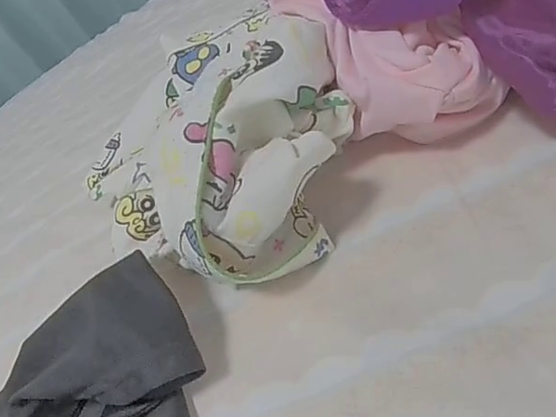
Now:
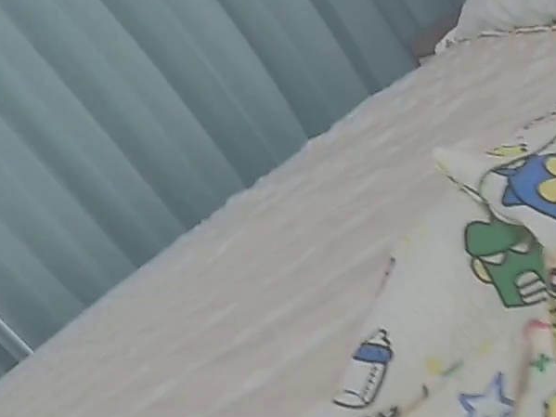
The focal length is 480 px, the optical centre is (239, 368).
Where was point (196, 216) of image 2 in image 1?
[101, 27]
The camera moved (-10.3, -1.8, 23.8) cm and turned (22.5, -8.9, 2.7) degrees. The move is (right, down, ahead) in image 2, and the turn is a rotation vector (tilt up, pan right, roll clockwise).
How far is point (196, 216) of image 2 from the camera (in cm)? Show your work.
In image 1: (101, 27)
Lens distortion: too large to triangulate
Depth ≈ 129.8 cm
